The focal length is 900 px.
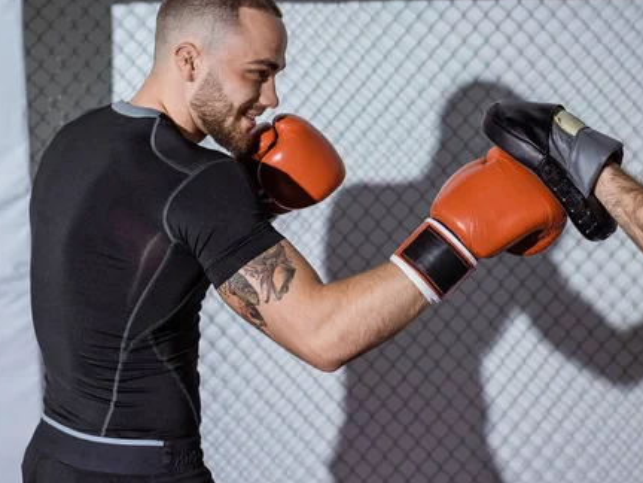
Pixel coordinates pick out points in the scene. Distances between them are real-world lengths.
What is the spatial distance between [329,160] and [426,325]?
4.44 ft

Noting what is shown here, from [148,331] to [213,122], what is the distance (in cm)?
40

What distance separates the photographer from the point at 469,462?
3257 millimetres

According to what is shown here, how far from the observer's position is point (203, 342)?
3007mm

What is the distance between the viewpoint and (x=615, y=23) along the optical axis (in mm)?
3125

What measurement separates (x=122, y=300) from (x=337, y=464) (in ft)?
6.06

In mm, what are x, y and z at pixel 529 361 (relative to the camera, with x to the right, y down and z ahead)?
(743, 429, 3240)

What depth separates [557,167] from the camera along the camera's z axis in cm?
166

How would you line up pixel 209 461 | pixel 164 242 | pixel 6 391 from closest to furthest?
pixel 164 242, pixel 6 391, pixel 209 461

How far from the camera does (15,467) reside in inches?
90.3

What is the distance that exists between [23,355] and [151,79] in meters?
1.00

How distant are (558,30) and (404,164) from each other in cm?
71

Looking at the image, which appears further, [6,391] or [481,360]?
[481,360]

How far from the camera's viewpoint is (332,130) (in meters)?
2.98

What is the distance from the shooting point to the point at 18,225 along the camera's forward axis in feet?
7.40

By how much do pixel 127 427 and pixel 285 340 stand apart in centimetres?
35

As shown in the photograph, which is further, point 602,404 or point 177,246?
point 602,404

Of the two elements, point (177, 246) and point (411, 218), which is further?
point (411, 218)

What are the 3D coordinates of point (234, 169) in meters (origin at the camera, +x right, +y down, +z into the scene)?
(-0.14, -0.11, 1.41)

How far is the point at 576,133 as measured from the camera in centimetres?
164

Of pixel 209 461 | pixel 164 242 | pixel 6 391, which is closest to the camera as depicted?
pixel 164 242

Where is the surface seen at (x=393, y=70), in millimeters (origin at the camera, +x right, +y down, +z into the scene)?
(240, -568, 3008)

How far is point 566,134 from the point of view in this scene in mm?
1651
